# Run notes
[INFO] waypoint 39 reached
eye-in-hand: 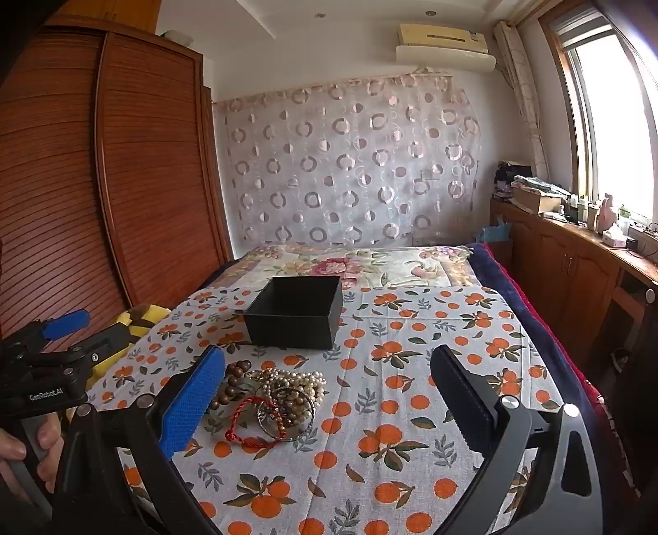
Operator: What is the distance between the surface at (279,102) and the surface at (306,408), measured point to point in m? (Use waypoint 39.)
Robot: 2.37
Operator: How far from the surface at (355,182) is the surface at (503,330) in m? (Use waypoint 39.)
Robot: 1.95
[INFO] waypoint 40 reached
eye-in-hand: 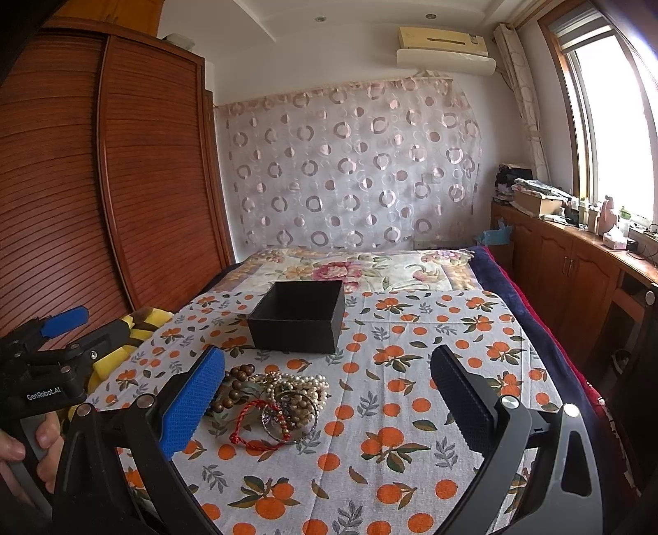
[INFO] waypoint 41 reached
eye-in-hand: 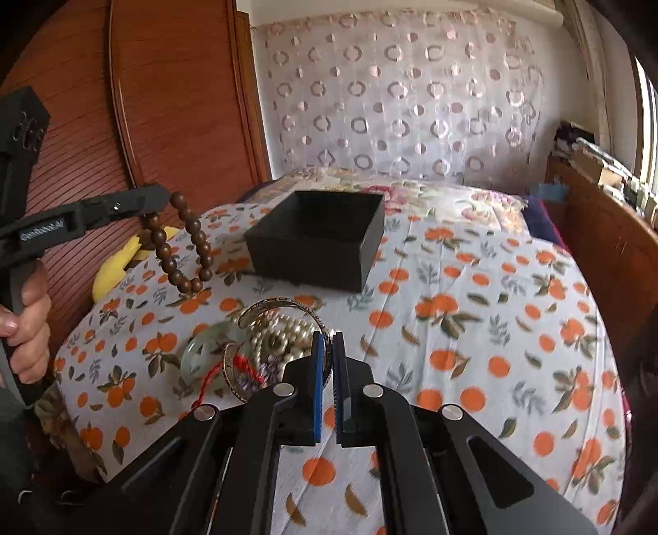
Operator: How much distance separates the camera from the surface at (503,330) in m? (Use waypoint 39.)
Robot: 0.32
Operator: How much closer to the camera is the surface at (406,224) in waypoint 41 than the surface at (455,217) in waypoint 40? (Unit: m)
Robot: 1.62
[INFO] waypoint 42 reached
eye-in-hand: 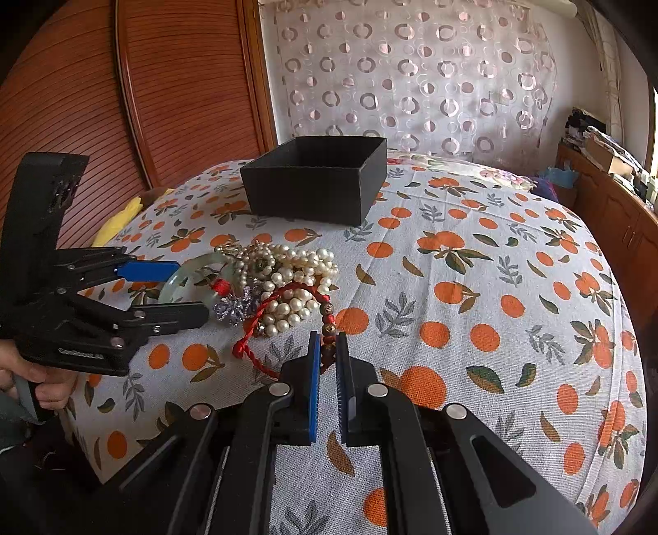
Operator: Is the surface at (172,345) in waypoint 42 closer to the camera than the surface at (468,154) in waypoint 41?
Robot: Yes.
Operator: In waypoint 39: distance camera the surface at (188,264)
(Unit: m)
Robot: 1.16
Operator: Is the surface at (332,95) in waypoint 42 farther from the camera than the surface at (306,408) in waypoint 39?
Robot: Yes.
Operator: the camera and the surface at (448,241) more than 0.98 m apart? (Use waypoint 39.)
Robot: Yes.
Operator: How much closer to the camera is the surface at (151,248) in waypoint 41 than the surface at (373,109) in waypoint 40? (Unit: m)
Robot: 1.23
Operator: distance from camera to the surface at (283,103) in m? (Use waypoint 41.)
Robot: 1.83
